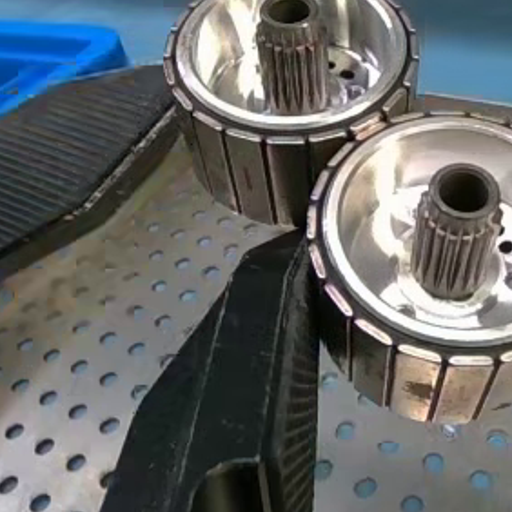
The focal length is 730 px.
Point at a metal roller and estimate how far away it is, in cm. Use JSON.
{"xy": [456, 264], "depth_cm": 8.1}
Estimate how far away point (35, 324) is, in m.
0.28
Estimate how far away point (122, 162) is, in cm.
12.1
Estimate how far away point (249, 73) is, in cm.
10.3
